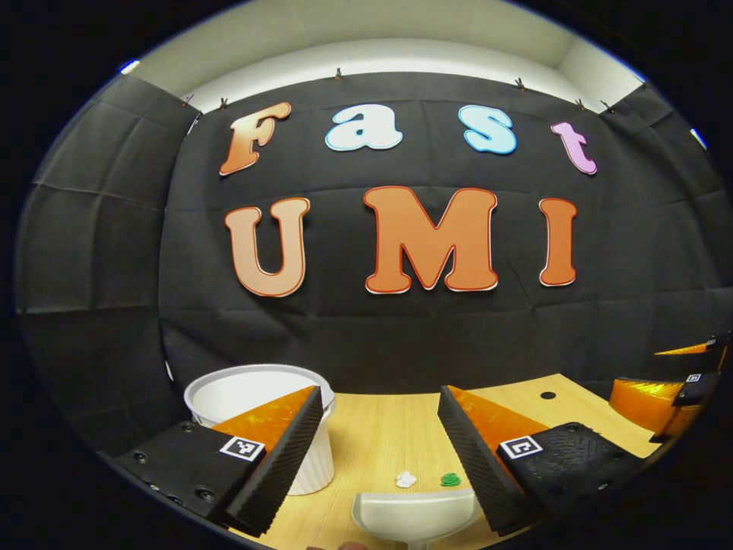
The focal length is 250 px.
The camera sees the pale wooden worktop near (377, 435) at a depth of 15.8 inches.
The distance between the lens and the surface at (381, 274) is 21.7 inches.
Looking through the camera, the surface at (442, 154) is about 21.2 inches away.
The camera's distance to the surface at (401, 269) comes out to 21.6 inches.
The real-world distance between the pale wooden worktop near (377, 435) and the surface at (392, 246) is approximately 19.0 inches.
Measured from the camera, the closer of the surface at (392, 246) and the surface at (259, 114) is the surface at (392, 246).
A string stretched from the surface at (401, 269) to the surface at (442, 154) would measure 14.3 inches.
